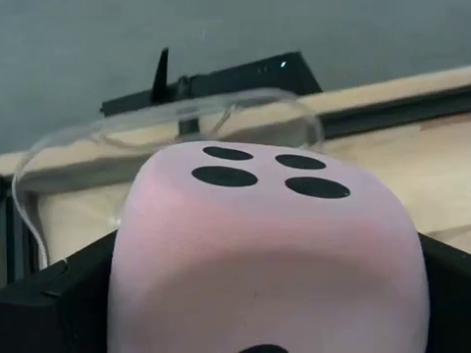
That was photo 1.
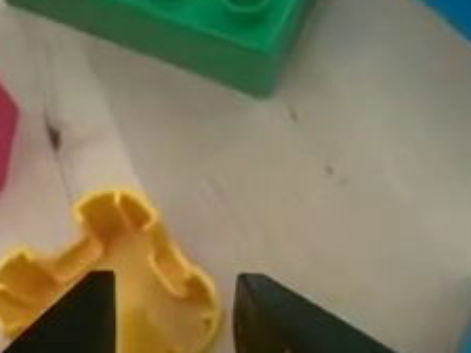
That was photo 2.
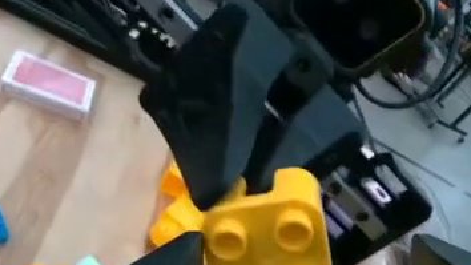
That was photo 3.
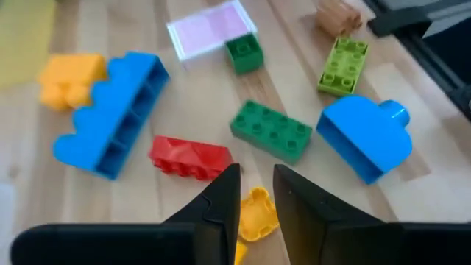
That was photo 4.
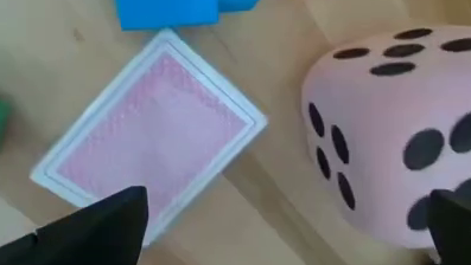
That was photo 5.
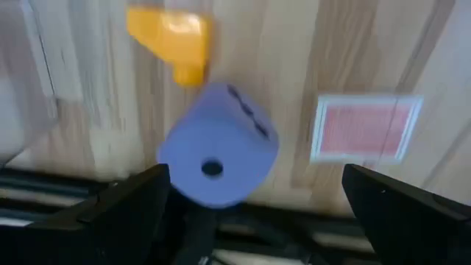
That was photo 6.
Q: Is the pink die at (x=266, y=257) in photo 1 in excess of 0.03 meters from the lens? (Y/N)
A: Y
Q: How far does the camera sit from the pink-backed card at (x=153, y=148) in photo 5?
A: Approximately 0.179 meters.
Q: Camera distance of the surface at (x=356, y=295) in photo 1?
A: Estimated at 0.062 meters.
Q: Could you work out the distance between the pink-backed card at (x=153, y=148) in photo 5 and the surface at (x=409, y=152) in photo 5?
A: Around 0.109 meters.
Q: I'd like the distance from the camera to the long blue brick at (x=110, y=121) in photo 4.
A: 0.212 meters.
